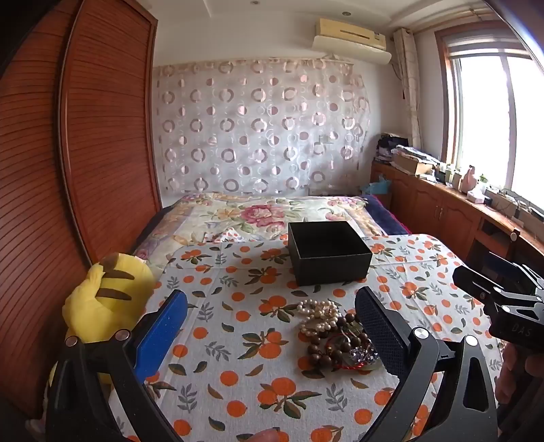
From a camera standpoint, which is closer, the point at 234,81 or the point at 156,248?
the point at 156,248

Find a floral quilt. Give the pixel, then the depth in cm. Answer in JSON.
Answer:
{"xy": [258, 213], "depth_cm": 129.3}

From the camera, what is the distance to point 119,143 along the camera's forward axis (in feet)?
2.51

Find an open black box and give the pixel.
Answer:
(328, 252)

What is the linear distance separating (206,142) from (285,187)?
0.98 m

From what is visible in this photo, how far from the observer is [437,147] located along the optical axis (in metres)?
1.48

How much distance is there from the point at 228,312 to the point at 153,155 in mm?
1239

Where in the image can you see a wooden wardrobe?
(102, 136)

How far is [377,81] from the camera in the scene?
5.594ft

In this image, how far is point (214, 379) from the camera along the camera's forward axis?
7.55 inches

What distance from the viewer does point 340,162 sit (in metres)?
2.12

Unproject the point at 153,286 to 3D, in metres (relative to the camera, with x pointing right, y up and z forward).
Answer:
(-0.340, -0.158, 0.518)

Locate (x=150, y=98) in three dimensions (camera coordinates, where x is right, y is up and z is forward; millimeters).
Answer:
(-762, 835, 954)

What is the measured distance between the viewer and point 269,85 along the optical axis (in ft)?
5.68

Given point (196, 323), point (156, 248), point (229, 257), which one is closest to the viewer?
point (196, 323)

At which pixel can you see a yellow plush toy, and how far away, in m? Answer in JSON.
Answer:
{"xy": [105, 299], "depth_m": 0.368}

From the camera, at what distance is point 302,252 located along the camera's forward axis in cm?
42.6

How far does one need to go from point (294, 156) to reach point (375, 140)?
3.256 feet

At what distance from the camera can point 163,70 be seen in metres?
1.51

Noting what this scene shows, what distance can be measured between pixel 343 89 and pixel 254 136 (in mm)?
1110

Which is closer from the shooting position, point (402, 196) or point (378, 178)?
point (402, 196)

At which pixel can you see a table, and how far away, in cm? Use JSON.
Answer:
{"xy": [238, 391], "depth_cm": 18.1}
